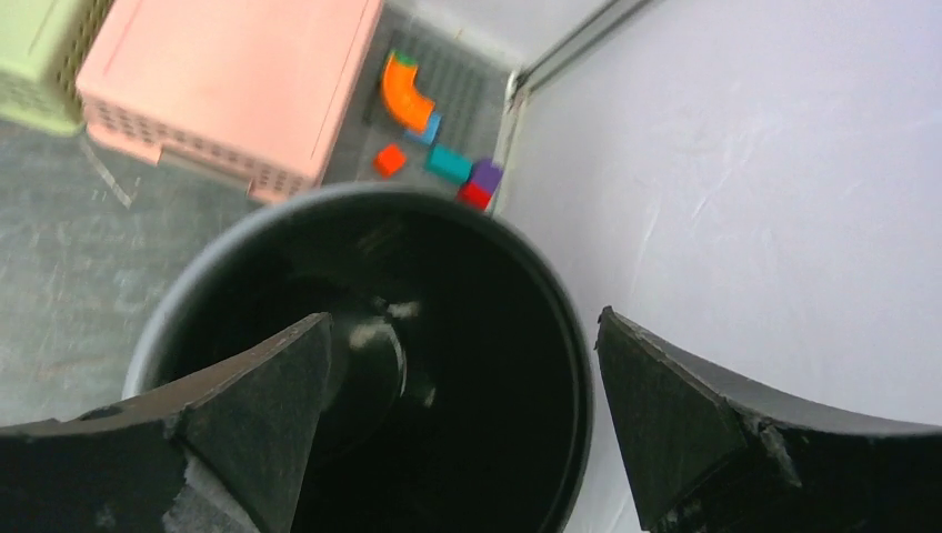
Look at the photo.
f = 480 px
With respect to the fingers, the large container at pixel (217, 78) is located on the left.
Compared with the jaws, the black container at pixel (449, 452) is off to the left.
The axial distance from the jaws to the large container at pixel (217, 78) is three hundred four millimetres.
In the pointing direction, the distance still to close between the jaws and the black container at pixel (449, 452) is forty-four millimetres.
